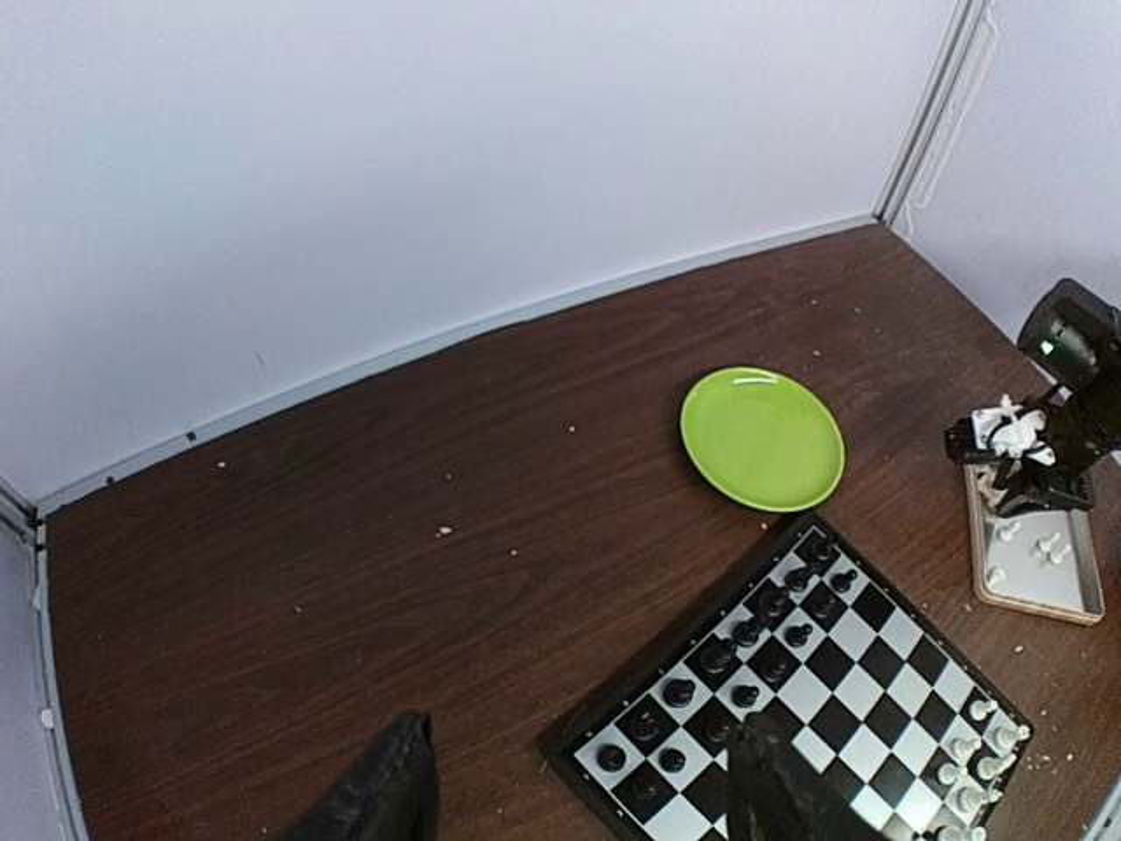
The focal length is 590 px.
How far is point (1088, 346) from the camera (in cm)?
31.3
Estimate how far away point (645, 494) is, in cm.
46.7
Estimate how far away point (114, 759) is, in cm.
29.7
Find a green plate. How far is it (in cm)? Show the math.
Pixel: (761, 437)
Opposite edges: (685, 400), (840, 478)
Span in pixels = √((840 − 685)² + (478 − 400)²) = 174 px
Real span ≈ 15.1 cm
Depth = focal length × real span ÷ span in pixels = 590 × 15.1 ÷ 174 = 51.2 cm
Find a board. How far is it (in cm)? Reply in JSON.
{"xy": [873, 696], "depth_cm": 36.1}
